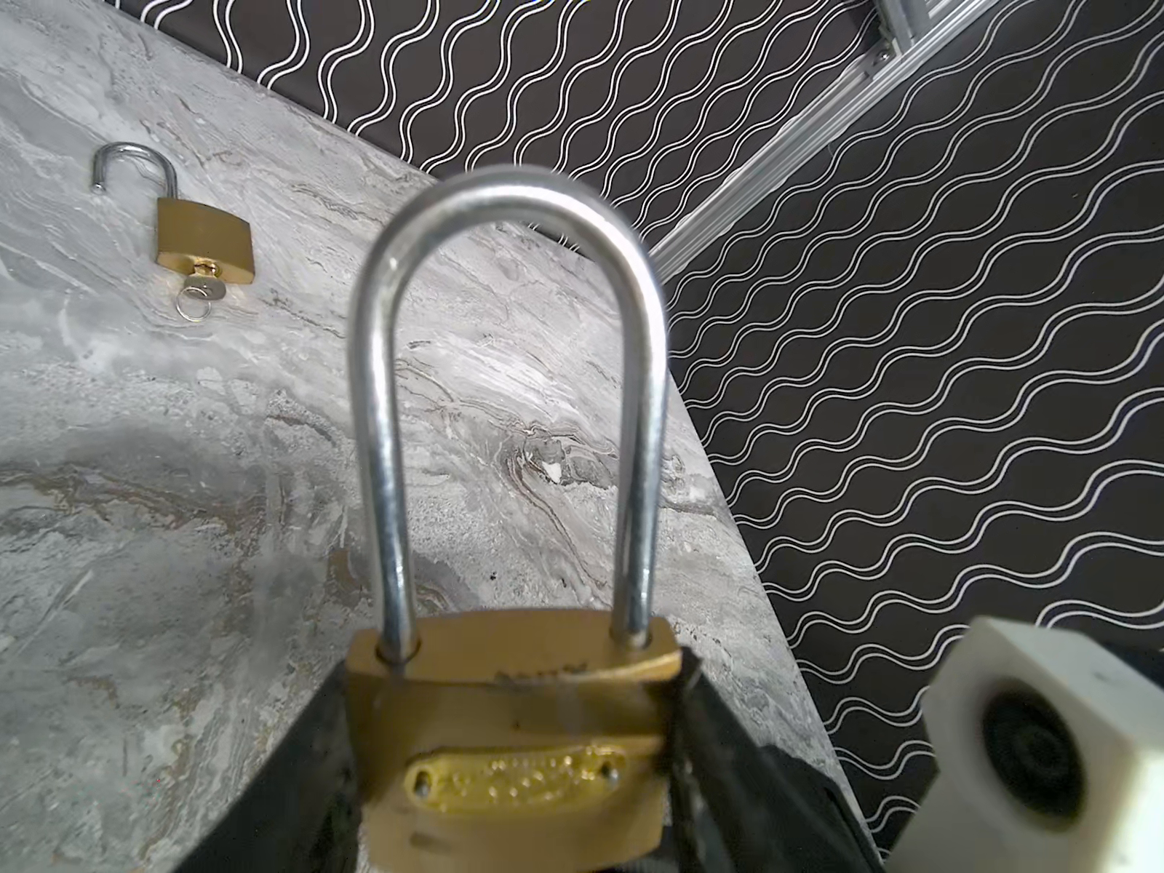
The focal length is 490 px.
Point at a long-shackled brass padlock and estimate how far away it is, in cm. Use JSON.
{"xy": [511, 711], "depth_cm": 7.6}
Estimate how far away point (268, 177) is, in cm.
35.9
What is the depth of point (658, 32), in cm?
49.7
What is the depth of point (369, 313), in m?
0.066
